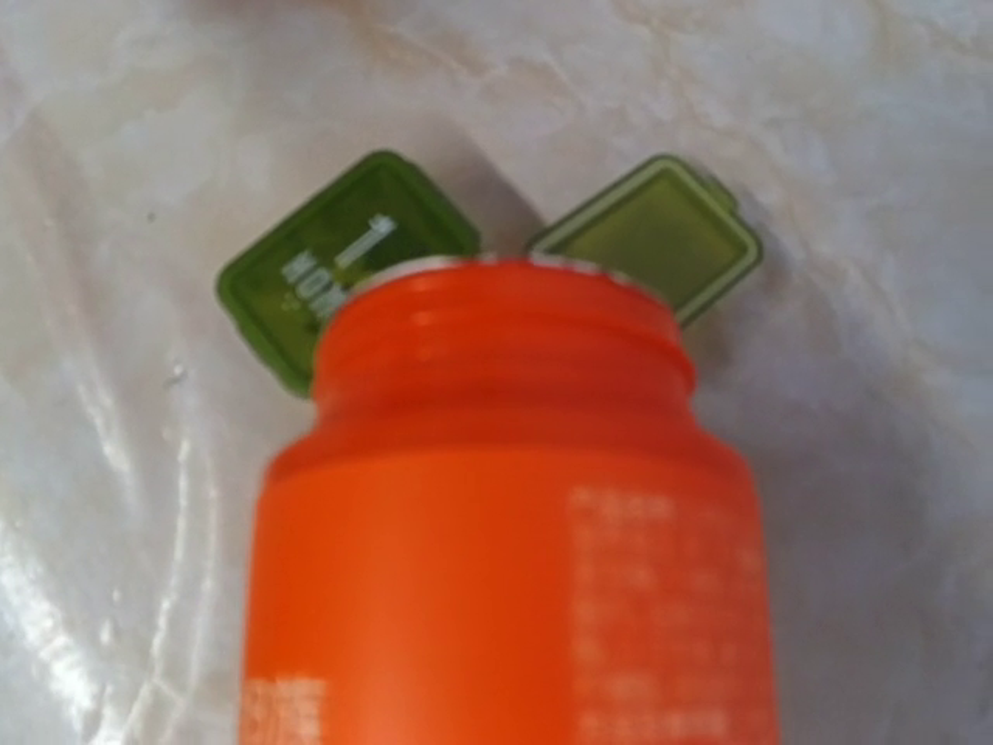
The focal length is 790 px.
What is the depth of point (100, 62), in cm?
16.9
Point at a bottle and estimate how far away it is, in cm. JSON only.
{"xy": [508, 542], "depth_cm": 5.5}
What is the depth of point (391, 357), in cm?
6.9
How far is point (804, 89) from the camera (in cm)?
16.2
